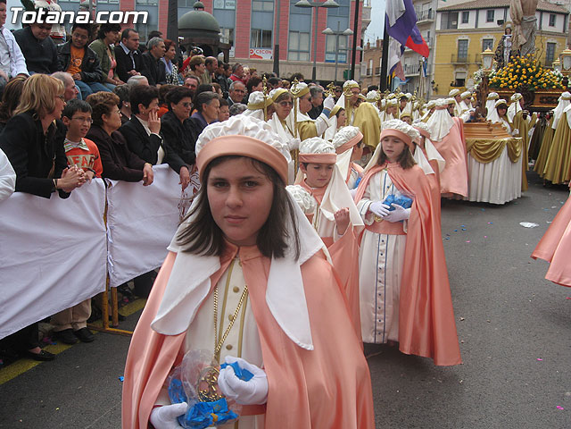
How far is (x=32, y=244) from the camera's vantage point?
4152 mm

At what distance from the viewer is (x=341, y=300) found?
2119mm

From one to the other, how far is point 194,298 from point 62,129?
300 centimetres

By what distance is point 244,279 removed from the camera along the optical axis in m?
2.07

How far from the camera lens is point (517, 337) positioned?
18.0 feet

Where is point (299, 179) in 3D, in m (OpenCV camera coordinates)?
(0.12, -0.30, 4.65)

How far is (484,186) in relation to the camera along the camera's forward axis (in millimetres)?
12555

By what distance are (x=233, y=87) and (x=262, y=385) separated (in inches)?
346

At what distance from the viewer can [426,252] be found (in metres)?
4.74

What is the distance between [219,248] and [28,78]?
9.85ft

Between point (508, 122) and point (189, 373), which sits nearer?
point (189, 373)

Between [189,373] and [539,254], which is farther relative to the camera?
[539,254]

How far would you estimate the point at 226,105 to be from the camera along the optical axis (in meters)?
7.43

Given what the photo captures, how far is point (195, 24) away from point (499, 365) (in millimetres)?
15361

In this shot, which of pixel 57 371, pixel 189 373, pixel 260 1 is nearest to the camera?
pixel 189 373

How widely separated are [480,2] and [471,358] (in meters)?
73.3

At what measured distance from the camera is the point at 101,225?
4.87m

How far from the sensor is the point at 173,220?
598cm

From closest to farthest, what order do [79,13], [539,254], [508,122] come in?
[539,254] < [79,13] < [508,122]

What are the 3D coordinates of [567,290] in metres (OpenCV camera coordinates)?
(3.56, 0.95, 6.96)

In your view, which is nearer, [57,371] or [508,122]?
[57,371]

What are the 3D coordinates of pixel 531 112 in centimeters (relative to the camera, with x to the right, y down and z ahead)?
(780, -324, 1755)

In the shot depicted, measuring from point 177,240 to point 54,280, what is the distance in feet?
8.74
